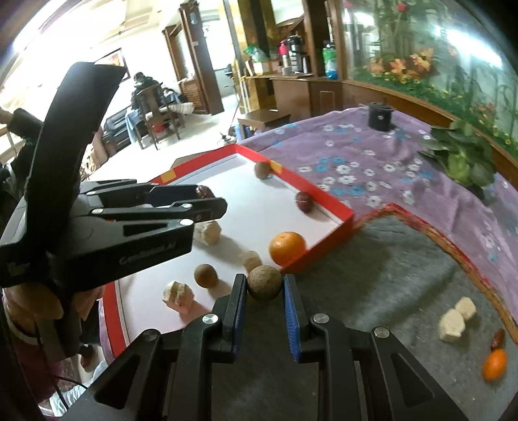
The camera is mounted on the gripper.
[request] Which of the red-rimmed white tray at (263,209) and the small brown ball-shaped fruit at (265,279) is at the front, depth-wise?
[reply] small brown ball-shaped fruit
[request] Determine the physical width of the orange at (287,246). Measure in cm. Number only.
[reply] 3.2
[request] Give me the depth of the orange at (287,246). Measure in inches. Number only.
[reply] 6.5
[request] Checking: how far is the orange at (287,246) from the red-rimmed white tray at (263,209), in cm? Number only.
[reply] 8.5
